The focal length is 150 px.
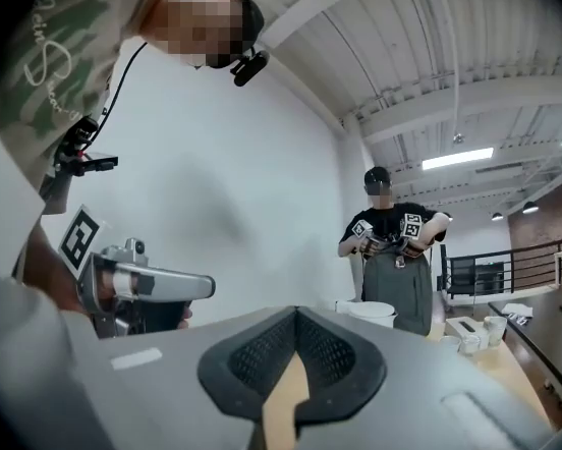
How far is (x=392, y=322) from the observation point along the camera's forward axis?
0.32 meters

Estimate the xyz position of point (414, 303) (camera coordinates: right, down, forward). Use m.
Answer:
(0.557, 0.329, 0.459)

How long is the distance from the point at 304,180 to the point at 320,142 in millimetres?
577

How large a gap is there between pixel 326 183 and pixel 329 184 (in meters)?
0.06

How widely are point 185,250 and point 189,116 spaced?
585 millimetres

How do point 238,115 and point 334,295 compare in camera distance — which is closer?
point 334,295

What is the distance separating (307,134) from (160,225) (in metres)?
1.25

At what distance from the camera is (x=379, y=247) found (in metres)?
0.65

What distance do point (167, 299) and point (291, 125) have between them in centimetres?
127.2

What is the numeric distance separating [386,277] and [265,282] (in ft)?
1.86

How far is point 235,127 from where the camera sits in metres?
0.73

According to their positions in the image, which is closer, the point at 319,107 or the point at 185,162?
the point at 185,162

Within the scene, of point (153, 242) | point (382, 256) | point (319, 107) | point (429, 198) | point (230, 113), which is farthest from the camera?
point (429, 198)

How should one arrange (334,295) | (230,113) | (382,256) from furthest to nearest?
(230,113) → (382,256) → (334,295)

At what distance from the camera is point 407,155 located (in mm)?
2261

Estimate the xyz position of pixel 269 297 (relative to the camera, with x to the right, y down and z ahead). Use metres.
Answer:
(-0.063, 0.361, 0.718)

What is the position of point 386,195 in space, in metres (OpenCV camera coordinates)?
(0.607, -0.177, 0.769)

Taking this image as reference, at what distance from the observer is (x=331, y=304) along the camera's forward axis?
1.08 metres

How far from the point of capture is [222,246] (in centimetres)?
61.0

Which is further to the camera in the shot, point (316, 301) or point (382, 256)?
point (316, 301)

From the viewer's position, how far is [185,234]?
52.2 centimetres

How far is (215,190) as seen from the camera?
0.62m

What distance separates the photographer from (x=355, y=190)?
1452mm
